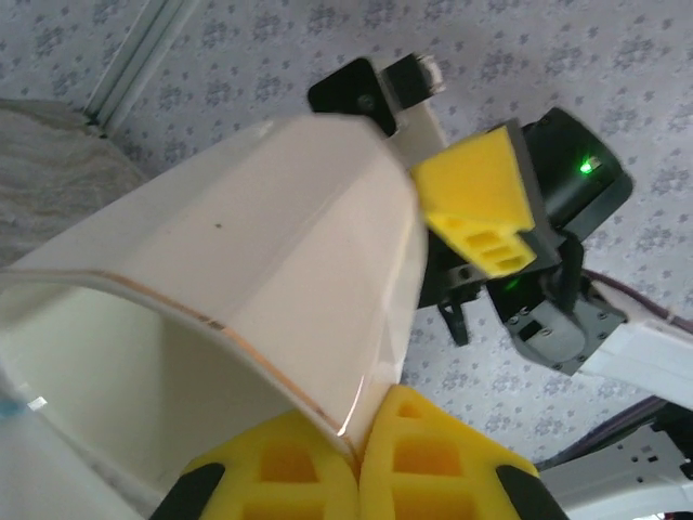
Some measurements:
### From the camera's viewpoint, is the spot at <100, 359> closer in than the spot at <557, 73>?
Yep

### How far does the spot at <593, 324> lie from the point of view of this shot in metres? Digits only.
0.287

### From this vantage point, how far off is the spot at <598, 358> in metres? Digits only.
0.305

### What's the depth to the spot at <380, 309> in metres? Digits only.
0.093

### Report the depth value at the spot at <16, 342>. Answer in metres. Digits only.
0.088

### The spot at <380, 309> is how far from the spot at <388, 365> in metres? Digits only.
0.012

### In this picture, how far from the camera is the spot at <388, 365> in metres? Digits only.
0.089

